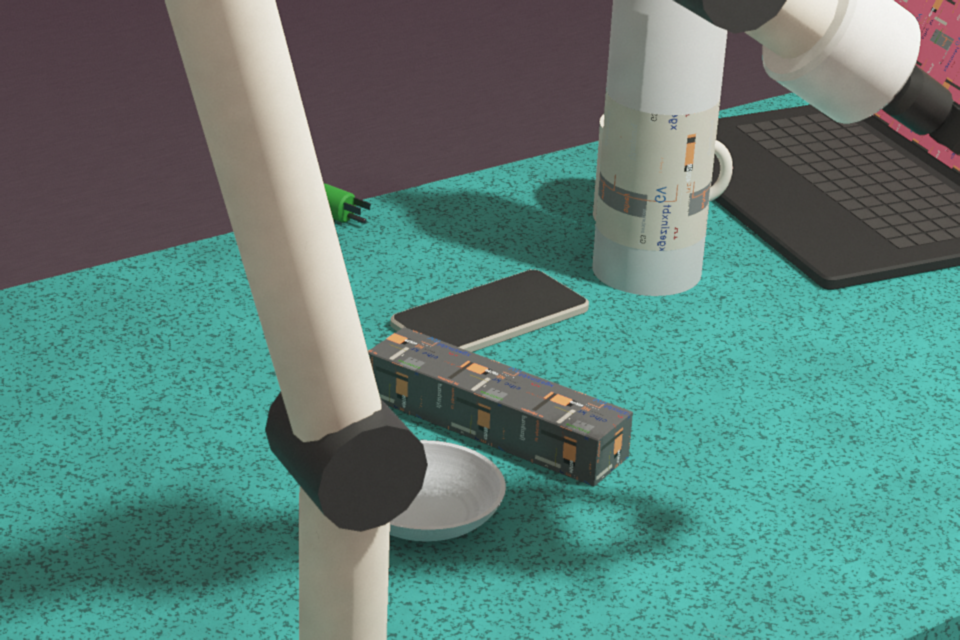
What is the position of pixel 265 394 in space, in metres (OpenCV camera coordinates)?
(-0.154, 0.053, 1.509)

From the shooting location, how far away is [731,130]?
1931 mm

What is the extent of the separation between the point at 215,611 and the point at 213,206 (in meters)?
2.19

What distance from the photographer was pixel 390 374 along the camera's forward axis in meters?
1.49

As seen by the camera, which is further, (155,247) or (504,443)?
(155,247)

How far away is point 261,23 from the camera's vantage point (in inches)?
37.24

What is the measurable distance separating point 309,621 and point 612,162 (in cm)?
60.0

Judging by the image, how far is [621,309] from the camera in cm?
164.4

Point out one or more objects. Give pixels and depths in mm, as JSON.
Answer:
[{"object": "box", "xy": [502, 406], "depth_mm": 1439}, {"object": "laptop", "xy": [852, 178], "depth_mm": 1848}]

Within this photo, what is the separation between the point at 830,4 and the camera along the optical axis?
114.5cm

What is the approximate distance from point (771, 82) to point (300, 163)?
3093 millimetres

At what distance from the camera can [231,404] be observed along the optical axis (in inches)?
58.84

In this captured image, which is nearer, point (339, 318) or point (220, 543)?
point (339, 318)

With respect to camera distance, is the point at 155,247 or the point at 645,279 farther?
the point at 155,247

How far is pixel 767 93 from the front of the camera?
394.4 centimetres

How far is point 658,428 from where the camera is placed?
1.49 meters

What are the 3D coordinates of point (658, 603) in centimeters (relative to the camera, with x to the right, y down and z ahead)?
(11.1, 17.6, 130.9)

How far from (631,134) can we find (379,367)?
0.28 metres
